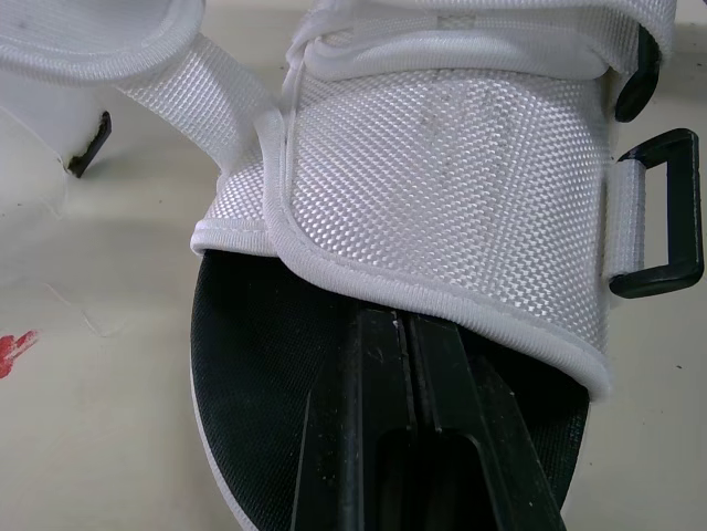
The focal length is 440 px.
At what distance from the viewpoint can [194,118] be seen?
10.5 cm

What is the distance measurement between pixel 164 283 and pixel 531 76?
115 mm

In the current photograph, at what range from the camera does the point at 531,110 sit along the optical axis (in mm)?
96

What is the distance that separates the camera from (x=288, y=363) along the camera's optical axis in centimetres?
9.9

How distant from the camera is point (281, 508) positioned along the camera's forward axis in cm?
8.3

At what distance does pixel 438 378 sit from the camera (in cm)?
6.3

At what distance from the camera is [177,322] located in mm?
124

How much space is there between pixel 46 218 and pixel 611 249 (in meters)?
0.171

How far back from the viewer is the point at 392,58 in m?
0.100

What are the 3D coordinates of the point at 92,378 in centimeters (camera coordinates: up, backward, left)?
(-3.0, -11.4, 7.0)

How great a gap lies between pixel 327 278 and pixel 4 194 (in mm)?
143

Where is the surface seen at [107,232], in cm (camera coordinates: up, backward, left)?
(1.1, -14.4, 8.3)

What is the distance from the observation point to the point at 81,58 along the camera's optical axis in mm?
90

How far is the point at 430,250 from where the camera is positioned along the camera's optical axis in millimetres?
83

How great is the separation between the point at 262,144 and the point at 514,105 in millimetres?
59

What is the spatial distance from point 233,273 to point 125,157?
90 mm

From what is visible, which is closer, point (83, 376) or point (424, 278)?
point (424, 278)

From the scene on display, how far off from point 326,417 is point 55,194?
147 mm

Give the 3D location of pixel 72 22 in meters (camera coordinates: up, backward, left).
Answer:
(0.050, -0.089, 0.059)
